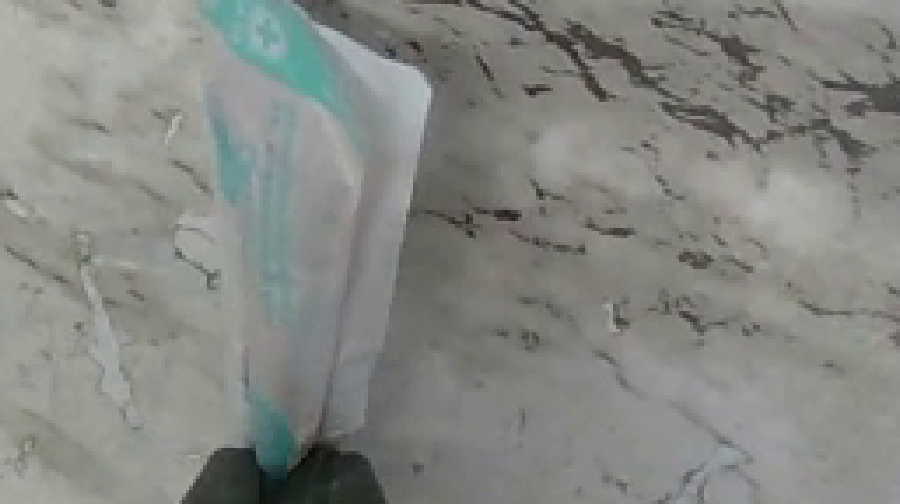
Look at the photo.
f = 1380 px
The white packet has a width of 2 centimetres.
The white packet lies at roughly 13 centimetres from the camera.
